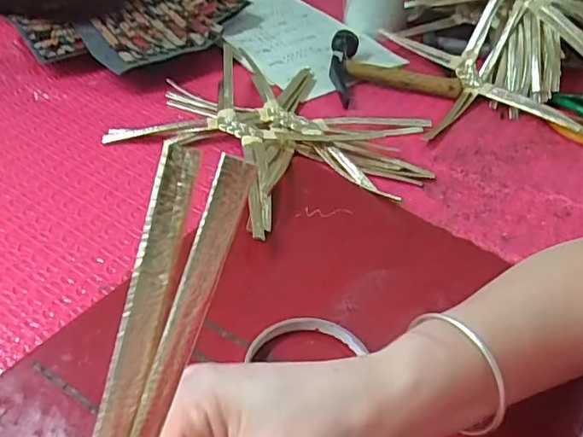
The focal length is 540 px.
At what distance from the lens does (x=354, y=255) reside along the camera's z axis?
408 millimetres

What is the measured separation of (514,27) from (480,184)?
23.3cm

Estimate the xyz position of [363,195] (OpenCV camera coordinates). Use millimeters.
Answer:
(62, -20, 470)

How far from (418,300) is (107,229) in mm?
251

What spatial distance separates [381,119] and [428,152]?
0.223 ft

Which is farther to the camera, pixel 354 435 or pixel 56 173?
pixel 56 173

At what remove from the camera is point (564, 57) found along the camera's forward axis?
0.661 meters

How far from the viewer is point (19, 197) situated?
1.502ft

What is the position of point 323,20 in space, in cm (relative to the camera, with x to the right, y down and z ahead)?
(4.8, -29.4, 80.2)

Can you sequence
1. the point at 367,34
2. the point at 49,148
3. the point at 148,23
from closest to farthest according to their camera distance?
the point at 49,148, the point at 148,23, the point at 367,34

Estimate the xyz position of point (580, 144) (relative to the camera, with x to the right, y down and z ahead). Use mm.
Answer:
(315, -80, 590)

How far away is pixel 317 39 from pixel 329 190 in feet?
1.099

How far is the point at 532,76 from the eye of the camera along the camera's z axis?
0.612 metres

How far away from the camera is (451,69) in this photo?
0.646 meters

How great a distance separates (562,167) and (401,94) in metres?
0.192

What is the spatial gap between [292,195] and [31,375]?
23.2 centimetres

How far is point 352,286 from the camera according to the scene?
0.386 metres

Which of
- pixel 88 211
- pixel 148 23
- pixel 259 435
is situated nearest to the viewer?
pixel 259 435

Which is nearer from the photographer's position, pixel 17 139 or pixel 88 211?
pixel 88 211

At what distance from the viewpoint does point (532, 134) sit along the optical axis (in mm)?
594

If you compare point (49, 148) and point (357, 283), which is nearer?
point (357, 283)

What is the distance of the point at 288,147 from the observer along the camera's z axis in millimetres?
516

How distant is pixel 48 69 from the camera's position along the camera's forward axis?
594mm
